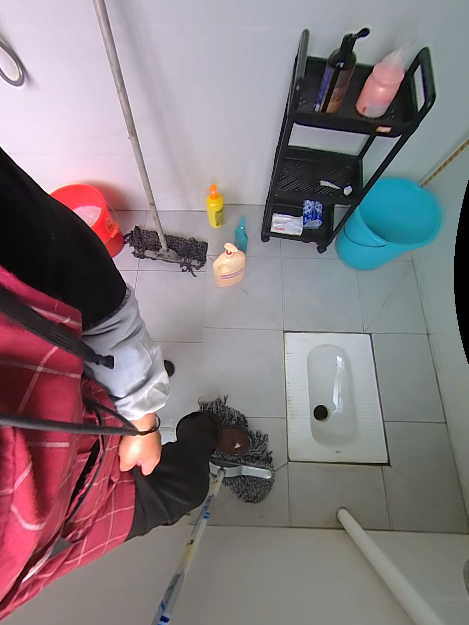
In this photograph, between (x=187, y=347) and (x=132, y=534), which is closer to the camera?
(x=132, y=534)

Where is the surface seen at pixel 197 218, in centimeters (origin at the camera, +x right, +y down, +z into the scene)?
(-23.3, -59.9, 144.9)

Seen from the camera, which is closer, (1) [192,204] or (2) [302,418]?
(2) [302,418]

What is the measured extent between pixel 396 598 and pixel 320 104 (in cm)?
133.0

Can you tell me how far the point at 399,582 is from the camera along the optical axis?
0.614 metres

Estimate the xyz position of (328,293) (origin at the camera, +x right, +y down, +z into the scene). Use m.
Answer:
(0.488, -0.101, 1.191)

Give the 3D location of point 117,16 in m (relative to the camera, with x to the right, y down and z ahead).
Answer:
(-0.318, -0.806, 0.623)

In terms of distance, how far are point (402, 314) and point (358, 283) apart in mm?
250

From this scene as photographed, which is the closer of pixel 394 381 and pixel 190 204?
pixel 394 381

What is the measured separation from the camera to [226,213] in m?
1.289

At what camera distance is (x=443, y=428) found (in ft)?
3.112

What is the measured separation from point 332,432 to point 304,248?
2.922 feet

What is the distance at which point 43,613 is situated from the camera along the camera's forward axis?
0.585m

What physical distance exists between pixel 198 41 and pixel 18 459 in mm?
837

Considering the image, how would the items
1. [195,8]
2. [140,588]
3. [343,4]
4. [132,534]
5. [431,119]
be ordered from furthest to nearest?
[431,119] → [140,588] → [343,4] → [195,8] → [132,534]

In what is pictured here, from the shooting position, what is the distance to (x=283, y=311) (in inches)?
45.19

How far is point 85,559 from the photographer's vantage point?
0.318m

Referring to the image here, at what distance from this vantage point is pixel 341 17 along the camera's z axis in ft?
1.884

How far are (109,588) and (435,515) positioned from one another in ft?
3.695

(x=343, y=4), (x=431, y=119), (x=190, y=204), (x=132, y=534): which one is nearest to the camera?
(x=132, y=534)

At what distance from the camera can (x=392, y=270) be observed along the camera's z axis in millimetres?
1168

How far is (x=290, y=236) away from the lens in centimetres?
118.4

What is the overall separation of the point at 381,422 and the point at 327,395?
0.769 ft
